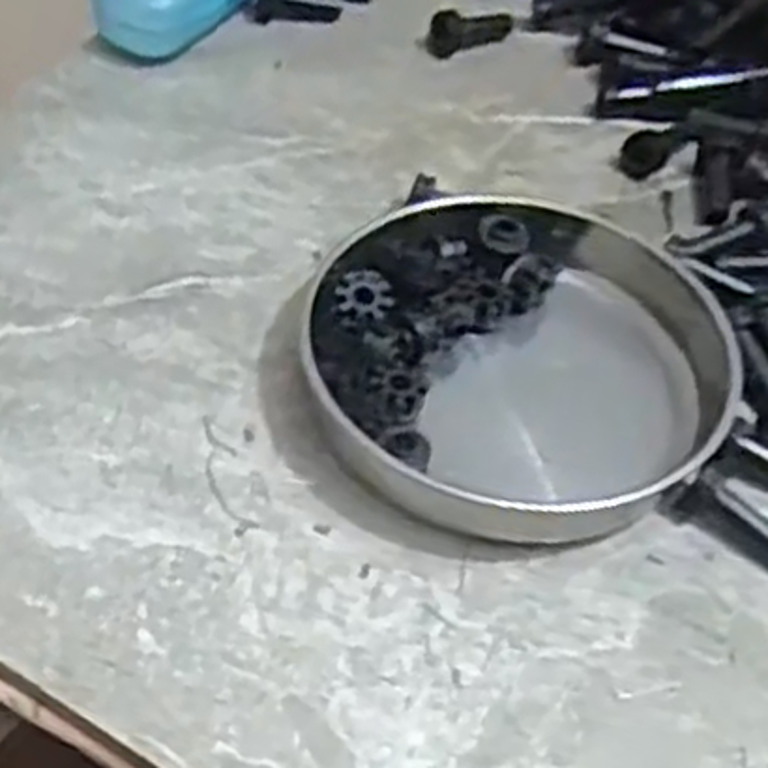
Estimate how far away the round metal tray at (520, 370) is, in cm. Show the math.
Edge pixels: (301, 370), (742, 370)
Physical size: about 14.8 cm
Apparent size = 742 - 301 = 441 px
Focal length: about 1250 px
Distance from the camera = focal length * physical size / apparent size = 1250 * 14.8 / 441 = 42.0 cm
